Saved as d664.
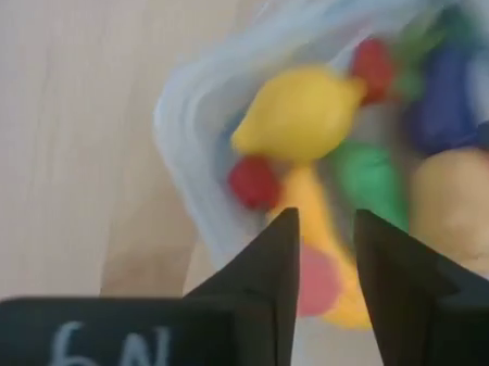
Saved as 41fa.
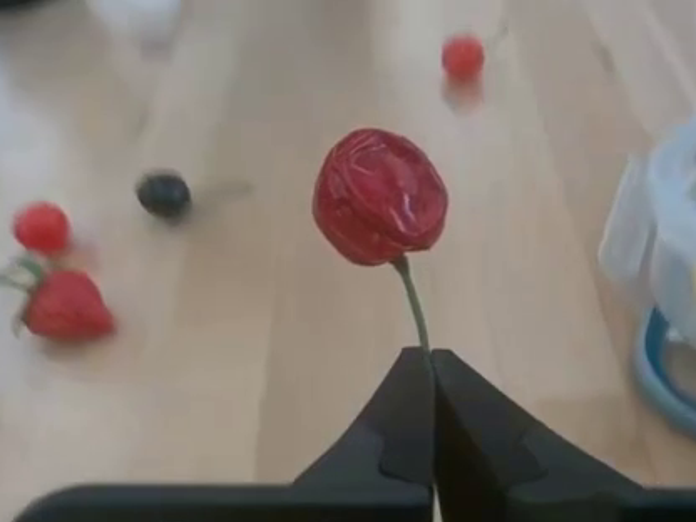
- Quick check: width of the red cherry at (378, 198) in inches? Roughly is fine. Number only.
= 1
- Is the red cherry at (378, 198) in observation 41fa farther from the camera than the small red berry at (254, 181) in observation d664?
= No
